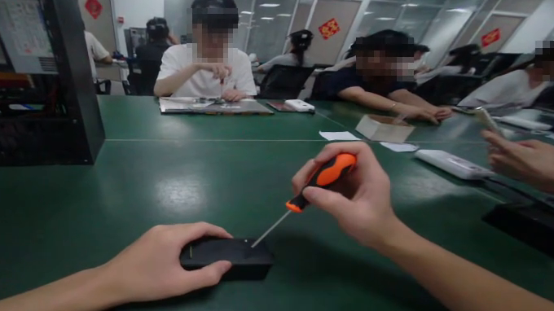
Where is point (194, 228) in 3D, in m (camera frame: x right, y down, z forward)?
(-0.086, 0.104, 0.250)

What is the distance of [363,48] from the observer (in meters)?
1.474

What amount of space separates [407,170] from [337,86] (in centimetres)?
99.3

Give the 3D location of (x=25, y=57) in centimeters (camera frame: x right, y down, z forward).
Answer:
(-37.5, -20.4, 31.5)

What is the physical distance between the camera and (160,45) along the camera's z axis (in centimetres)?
217.4

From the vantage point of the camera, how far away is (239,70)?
4.397 ft

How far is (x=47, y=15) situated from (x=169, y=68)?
0.835 metres

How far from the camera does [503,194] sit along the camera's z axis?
66.1cm

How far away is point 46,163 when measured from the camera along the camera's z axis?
1.322ft

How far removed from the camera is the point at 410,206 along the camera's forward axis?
0.572m

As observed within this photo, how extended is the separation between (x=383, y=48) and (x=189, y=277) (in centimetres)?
157.6

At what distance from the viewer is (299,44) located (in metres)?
2.574

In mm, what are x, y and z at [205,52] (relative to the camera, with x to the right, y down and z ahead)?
(-300, -565, 1073)

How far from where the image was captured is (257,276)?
28.3 centimetres

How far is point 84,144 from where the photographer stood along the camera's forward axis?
1.364ft

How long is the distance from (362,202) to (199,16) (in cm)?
119.4
